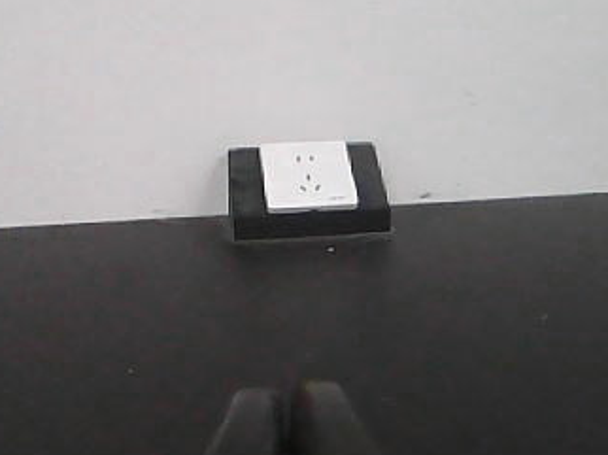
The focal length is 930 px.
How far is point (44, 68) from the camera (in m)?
0.878
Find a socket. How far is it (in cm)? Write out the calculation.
Pixel: (306, 189)
Endpoints: (262, 178), (351, 174)
Apparent size = √((351 - 262)² + (178 - 174)²) = 89 px
True size ≈ 8.5 cm
Distance from the camera = focal length · true size / apparent size = 930 · 8.5 / 89 = 88.8 cm
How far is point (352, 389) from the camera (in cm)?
57.5
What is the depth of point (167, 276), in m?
0.773
